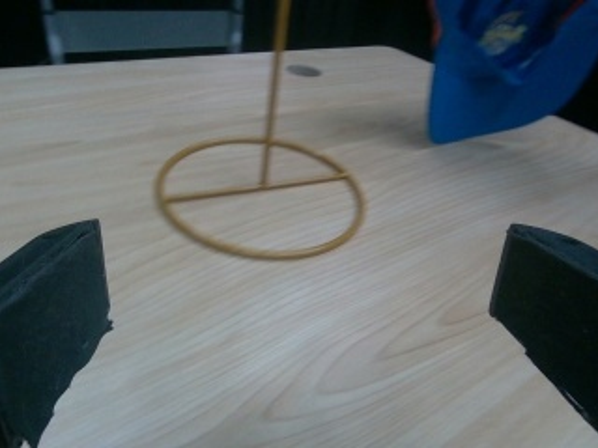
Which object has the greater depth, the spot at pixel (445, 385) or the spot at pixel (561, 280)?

spot at pixel (445, 385)

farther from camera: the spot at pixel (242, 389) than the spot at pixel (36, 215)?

No.

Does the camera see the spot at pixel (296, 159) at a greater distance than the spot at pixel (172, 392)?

Yes.

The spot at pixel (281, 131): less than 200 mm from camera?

No.

